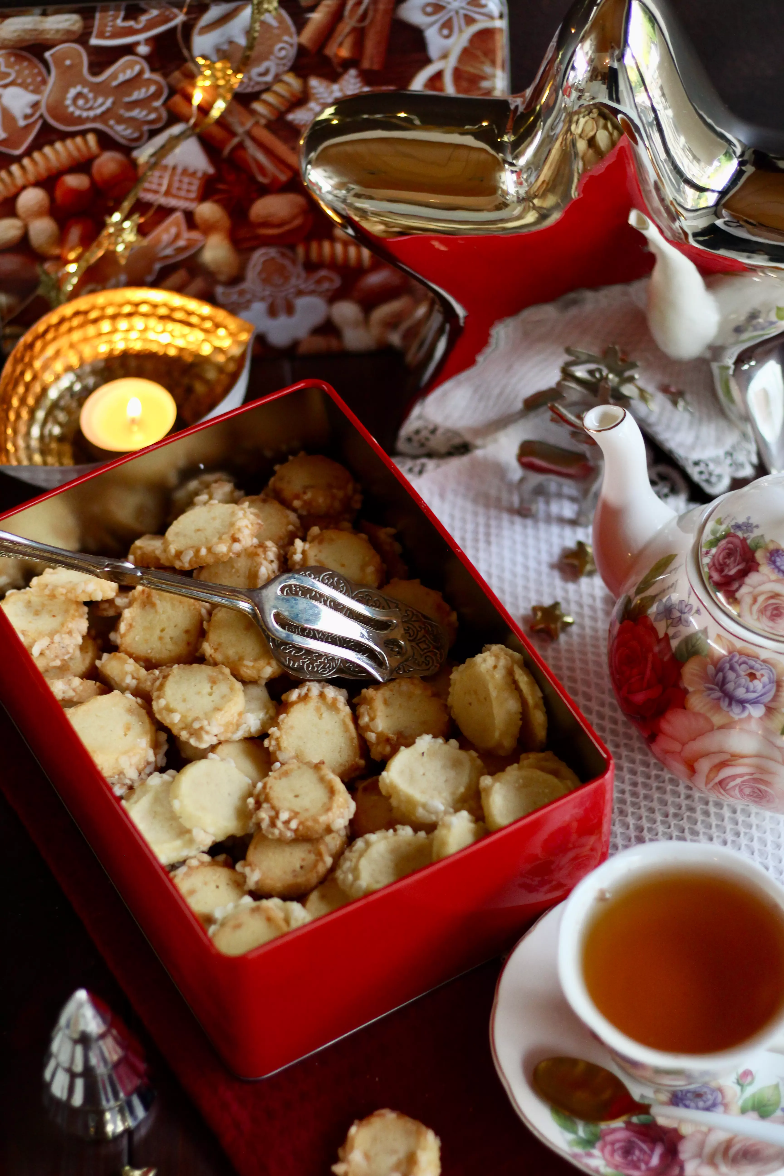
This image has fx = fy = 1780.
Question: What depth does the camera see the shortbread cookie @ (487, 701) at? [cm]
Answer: ~61.4 cm

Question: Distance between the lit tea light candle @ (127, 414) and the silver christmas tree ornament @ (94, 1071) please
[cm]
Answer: ~28.3 cm

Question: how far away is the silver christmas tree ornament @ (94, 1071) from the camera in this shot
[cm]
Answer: ~57.4 cm

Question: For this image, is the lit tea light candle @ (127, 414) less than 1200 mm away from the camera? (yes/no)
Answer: yes

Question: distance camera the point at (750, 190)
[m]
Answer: ~0.635 m

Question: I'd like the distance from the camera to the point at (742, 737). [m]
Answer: ~0.592 m

